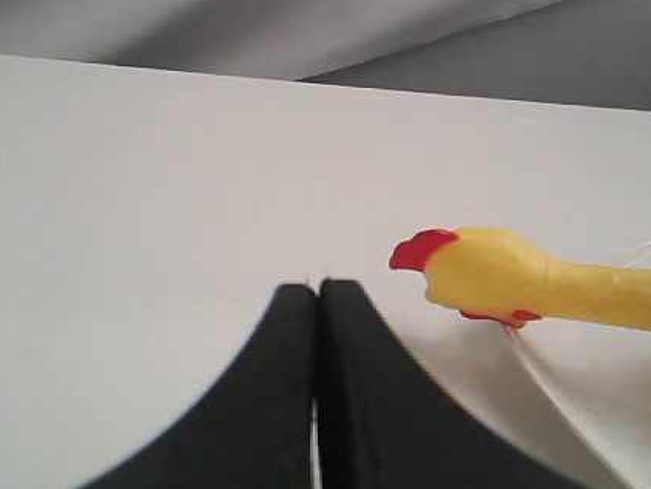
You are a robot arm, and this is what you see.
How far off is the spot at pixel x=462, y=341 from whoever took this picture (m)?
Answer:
about 0.41 metres
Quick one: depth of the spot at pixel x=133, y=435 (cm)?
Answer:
about 35 centimetres
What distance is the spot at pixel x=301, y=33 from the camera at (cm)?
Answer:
about 85 centimetres
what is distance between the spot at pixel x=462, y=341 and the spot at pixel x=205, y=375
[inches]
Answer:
about 5 inches
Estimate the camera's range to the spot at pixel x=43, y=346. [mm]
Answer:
about 386 millimetres
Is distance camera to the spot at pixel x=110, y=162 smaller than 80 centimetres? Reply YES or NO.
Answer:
YES
